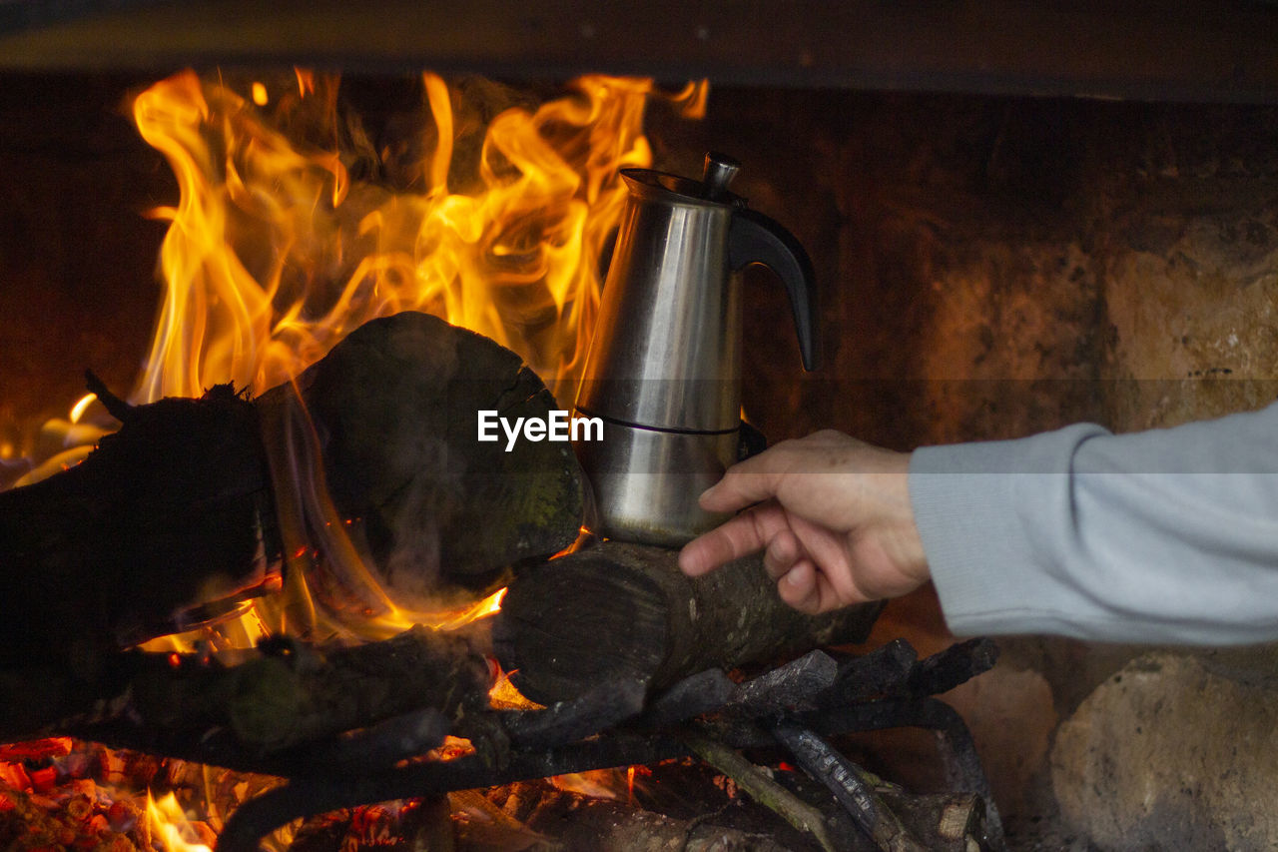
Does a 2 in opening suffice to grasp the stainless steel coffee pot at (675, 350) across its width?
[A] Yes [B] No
B
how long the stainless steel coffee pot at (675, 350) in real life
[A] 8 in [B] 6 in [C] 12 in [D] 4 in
A
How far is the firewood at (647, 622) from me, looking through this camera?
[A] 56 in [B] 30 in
B
